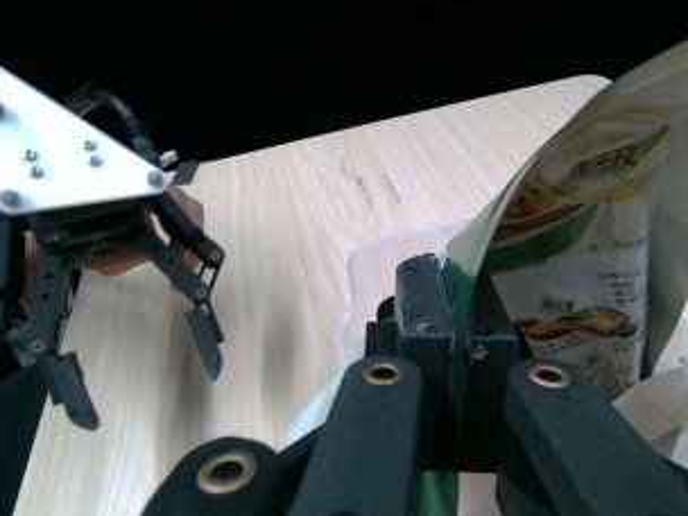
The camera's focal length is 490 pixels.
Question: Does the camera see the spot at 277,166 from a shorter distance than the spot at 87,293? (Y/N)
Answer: N

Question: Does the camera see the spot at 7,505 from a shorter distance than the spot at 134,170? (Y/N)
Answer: N

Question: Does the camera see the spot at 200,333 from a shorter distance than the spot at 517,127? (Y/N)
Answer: Y

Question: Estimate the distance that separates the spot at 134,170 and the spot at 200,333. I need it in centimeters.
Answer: Approx. 9.9 cm

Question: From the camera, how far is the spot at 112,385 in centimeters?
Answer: Approx. 35.3 cm

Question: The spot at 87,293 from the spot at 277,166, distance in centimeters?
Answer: Approx. 22.3 cm

